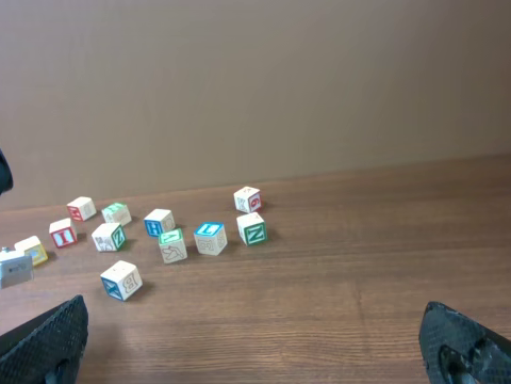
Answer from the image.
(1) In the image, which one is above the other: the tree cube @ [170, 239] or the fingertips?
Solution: the tree cube @ [170, 239]
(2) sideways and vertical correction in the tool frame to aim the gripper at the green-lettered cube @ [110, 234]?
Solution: 20.4 cm to the left / 18.3 cm down
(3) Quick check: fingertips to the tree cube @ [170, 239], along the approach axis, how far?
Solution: 30.5 cm
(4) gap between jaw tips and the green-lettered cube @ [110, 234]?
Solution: 43.6 cm
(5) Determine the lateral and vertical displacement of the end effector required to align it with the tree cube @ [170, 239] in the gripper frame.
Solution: 10.9 cm to the left / 16.9 cm down
